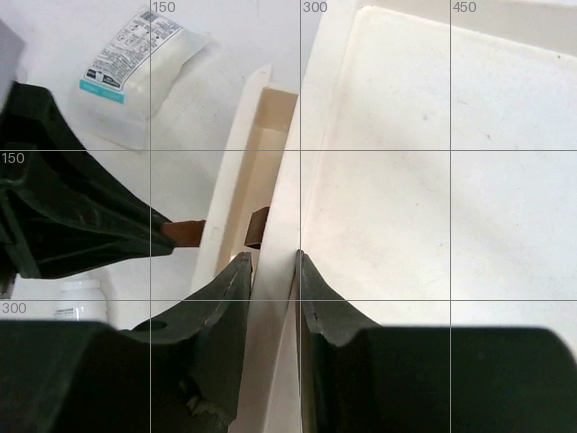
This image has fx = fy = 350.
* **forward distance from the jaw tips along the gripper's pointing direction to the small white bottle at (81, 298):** 7.0 centimetres.
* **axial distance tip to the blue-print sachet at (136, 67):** 27.8 centimetres.
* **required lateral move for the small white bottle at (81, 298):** Left.
